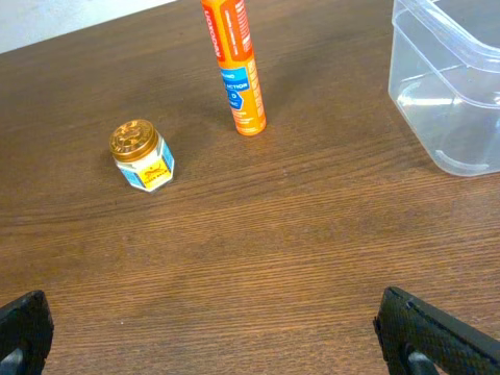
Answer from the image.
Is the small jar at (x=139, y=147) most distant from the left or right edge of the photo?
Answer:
right
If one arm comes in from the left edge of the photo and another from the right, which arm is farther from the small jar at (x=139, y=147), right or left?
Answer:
right
